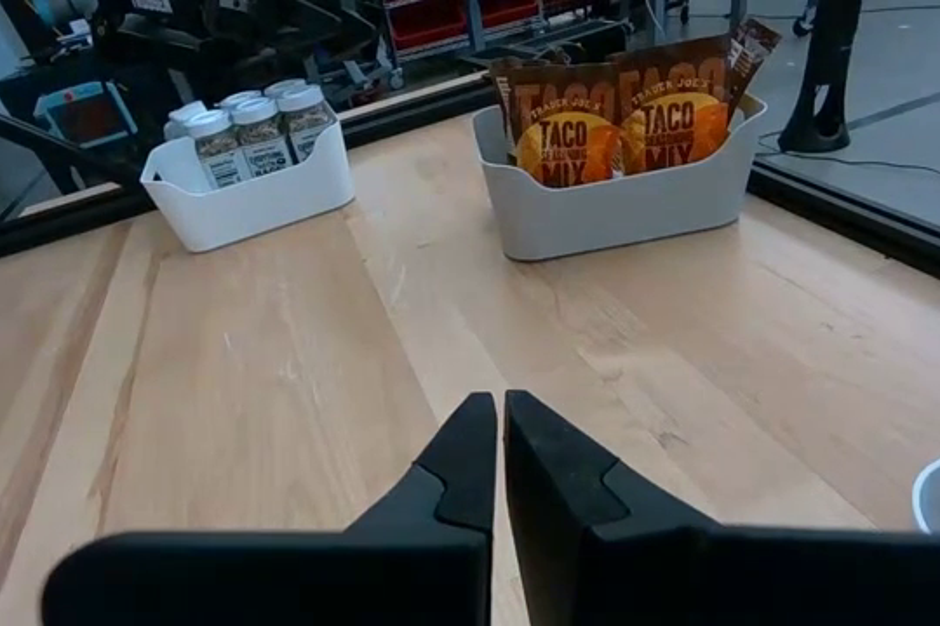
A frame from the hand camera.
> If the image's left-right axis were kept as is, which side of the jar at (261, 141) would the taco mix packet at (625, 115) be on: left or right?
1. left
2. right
2
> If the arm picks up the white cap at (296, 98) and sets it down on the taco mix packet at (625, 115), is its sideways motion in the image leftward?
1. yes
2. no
2
